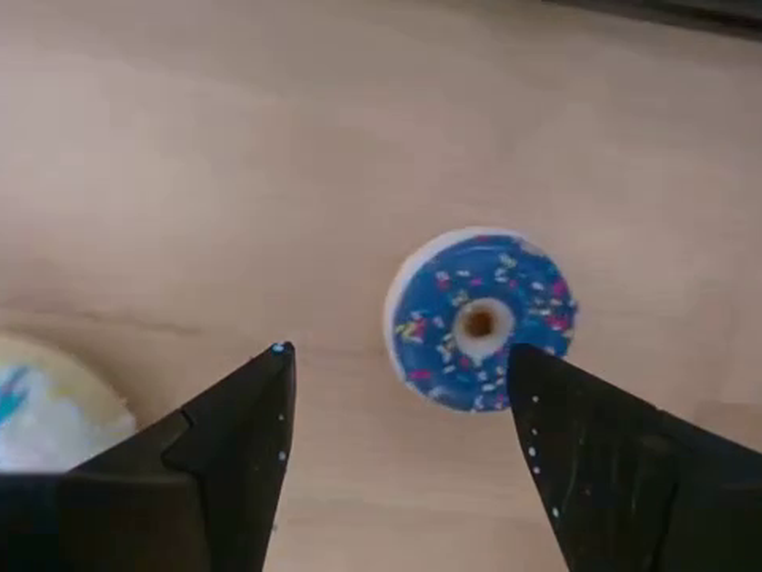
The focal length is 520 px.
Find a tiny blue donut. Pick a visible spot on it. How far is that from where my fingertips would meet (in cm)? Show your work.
Where the fingertips would meet: pixel (410, 373), depth ≈ 10.9 cm
Tiny blue donut: pixel (478, 299), depth ≈ 12.8 cm
Ahead = object depth - fingertip depth = 12.8 - 10.9 = 1.9 cm
Right of the fingertips ≈ 1.9 cm
Down from the fingertips ≈ -1.5 cm
Distance = √(ahead² + right² + down²) = √(1.9² + 1.9² + (-1.5)²) = 3.1 cm
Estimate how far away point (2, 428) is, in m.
0.117
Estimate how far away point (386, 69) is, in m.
0.131
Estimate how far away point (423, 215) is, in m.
0.139
